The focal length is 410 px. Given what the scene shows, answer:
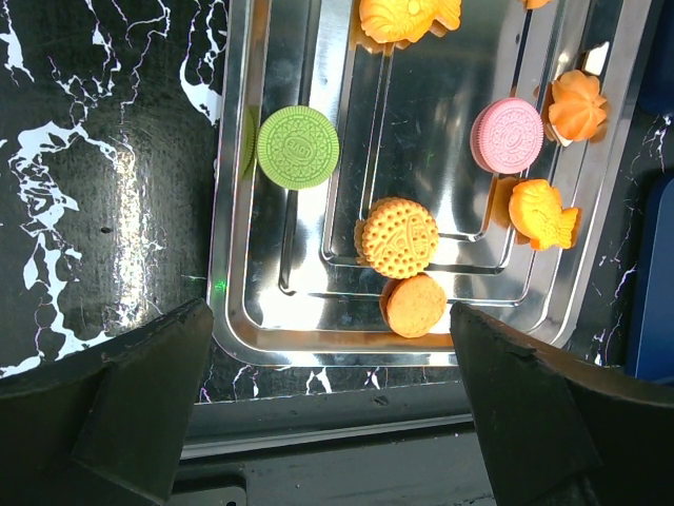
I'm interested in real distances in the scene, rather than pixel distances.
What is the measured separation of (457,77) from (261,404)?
0.243m

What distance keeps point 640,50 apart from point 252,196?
0.867 feet

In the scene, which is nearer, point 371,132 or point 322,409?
point 371,132

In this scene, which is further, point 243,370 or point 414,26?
point 243,370

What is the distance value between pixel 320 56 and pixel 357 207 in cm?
8.5

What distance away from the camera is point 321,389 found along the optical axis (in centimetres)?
26.8

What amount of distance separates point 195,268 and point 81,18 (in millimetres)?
130

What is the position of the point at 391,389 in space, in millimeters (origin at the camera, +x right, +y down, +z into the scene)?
(39, 98, 304)

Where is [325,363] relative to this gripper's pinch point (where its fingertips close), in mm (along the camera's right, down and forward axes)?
(-6, 46, 105)

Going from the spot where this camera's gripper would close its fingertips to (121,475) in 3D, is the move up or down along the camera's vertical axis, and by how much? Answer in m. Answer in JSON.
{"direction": "down", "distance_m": 0.028}

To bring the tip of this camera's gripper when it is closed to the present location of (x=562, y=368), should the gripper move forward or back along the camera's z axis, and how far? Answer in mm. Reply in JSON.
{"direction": "back", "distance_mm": 62}

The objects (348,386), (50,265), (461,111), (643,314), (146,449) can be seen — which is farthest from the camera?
(643,314)

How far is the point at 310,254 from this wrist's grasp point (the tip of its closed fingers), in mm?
99

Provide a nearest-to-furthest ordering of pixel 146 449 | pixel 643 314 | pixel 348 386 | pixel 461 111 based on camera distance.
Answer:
1. pixel 146 449
2. pixel 461 111
3. pixel 348 386
4. pixel 643 314

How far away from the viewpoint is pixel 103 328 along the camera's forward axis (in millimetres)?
223

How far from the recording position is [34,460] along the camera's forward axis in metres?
0.062

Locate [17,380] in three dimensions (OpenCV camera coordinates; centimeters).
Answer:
(-6.0, 2.3, 7.6)

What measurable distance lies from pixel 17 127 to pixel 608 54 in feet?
1.117

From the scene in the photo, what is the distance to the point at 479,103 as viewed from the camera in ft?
0.818

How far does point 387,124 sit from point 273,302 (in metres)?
0.123

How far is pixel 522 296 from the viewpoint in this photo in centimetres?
29.3

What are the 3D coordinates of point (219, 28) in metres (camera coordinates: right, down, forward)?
(-0.060, -0.115, 0.205)

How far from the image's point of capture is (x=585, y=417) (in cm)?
7.1

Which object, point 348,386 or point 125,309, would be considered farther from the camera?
point 348,386

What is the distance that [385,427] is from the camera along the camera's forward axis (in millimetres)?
304

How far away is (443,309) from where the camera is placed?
0.884 ft

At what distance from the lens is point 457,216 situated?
10.38 inches
